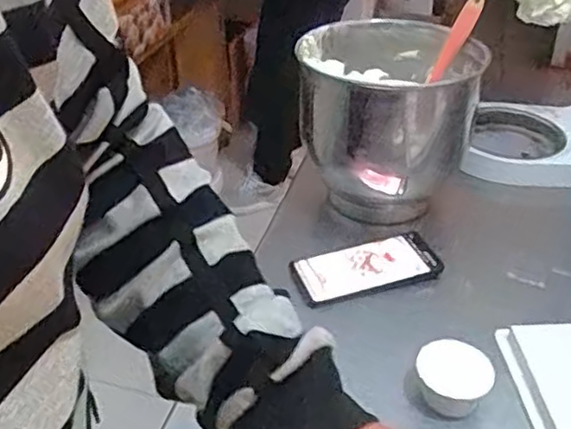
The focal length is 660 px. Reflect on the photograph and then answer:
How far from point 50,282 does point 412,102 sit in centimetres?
54.6

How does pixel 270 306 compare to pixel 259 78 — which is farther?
pixel 259 78

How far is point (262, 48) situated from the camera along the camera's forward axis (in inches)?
72.24

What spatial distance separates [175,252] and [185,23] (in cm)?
160.0

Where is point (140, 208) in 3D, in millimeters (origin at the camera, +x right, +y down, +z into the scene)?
(-81, -3, 365)

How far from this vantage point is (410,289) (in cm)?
75.2

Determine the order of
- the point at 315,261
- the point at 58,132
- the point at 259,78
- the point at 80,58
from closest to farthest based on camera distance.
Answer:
the point at 58,132 → the point at 80,58 → the point at 315,261 → the point at 259,78

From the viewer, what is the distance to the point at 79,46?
0.31 metres

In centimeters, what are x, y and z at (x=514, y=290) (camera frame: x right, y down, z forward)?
(25.7, 8.4, 75.1)

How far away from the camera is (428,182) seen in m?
0.82

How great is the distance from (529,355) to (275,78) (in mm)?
1376

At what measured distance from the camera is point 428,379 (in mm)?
602

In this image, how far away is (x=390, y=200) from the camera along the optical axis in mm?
823

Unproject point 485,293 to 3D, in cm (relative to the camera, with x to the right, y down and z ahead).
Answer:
(22.3, 8.7, 74.4)

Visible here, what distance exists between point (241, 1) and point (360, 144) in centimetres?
124.3

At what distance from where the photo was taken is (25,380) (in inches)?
10.65

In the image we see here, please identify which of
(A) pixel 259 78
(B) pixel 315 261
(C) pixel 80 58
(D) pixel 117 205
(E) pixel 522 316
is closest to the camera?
(C) pixel 80 58

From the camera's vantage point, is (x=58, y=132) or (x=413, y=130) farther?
(x=413, y=130)

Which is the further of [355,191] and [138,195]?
[355,191]

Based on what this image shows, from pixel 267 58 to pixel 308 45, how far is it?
3.610 ft

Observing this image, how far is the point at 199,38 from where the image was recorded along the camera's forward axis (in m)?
1.99

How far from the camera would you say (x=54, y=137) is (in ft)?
0.83

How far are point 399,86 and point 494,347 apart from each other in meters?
0.29
